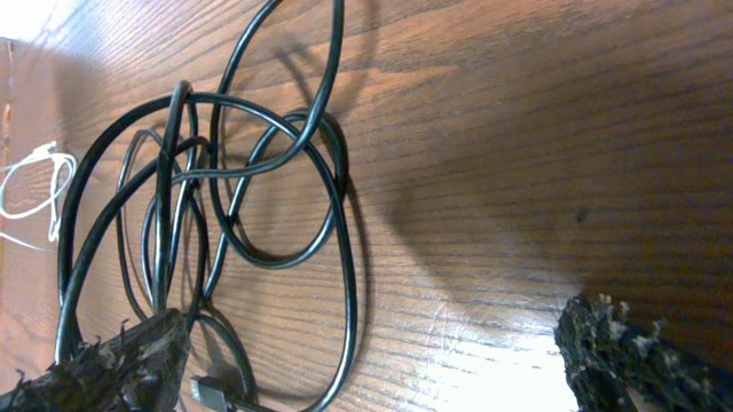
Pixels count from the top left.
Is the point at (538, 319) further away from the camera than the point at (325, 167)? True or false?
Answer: False.
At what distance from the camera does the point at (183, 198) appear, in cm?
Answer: 22.5 centimeters.
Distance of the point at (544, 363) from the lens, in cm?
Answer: 10.3 centimeters.
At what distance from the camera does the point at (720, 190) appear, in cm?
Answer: 8.1 centimeters.
